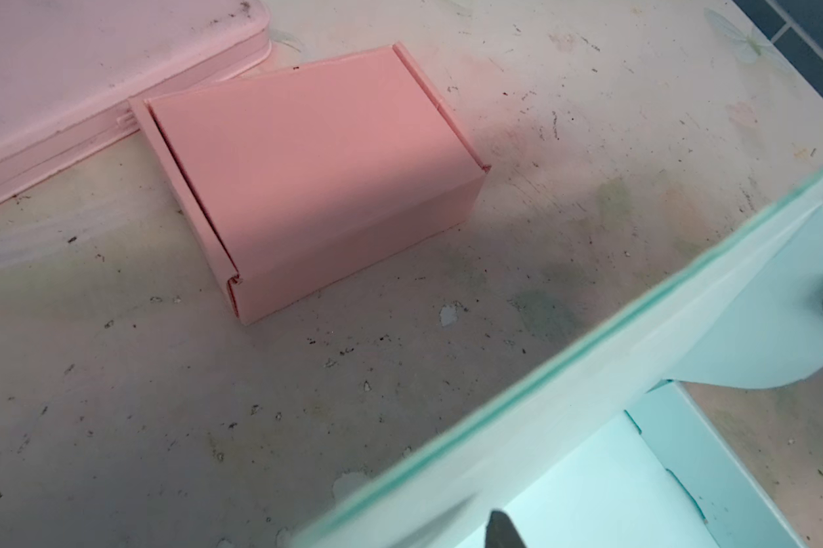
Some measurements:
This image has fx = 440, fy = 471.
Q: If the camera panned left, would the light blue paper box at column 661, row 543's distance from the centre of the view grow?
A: Yes
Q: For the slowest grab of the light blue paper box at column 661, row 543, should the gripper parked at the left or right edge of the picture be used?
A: Left
